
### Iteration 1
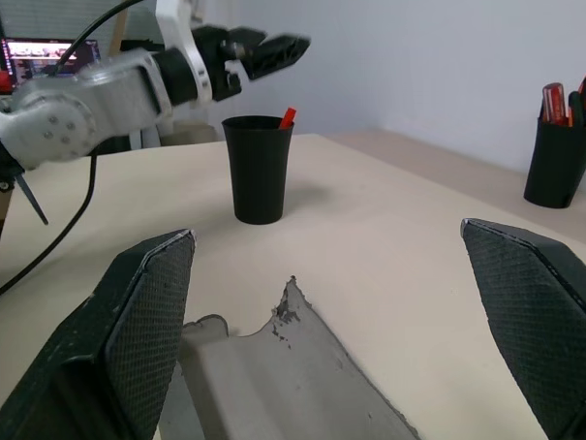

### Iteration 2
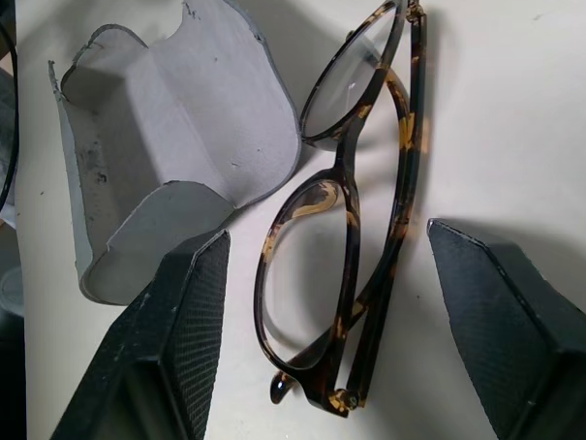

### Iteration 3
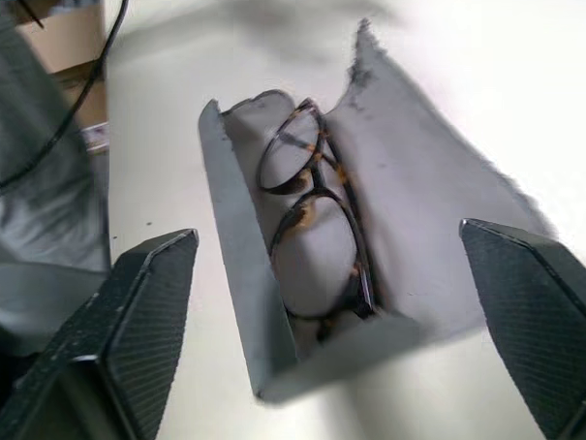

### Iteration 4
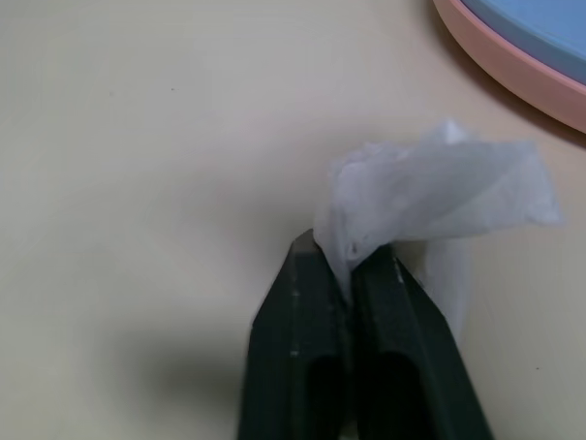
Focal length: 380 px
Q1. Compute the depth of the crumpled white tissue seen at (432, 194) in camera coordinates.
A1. approx. 6.8 cm

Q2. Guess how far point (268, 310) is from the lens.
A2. approx. 6.3 cm

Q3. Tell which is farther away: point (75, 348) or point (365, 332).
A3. point (75, 348)

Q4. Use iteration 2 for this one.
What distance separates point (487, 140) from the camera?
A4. approx. 11.0 cm

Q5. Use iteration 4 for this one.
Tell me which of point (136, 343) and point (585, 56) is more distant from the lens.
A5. point (585, 56)

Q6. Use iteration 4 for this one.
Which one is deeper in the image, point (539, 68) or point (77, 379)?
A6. point (539, 68)

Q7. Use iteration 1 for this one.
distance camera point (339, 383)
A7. approx. 24.8 cm

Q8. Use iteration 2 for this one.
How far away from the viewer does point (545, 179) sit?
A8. approx. 9.8 cm

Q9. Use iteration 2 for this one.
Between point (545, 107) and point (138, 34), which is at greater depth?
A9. point (138, 34)

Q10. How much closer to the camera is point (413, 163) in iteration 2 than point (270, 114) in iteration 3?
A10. 11.1 cm

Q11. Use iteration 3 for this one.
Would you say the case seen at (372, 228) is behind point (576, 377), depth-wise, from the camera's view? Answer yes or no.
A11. yes

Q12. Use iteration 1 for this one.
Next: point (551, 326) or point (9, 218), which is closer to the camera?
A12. point (551, 326)

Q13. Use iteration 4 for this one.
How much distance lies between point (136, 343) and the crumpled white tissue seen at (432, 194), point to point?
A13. approx. 8.0 cm

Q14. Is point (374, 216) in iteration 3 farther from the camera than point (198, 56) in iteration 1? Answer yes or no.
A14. no

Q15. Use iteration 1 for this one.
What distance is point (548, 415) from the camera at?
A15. approx. 6.9 cm

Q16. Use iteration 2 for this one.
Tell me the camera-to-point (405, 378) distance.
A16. approx. 9.7 cm

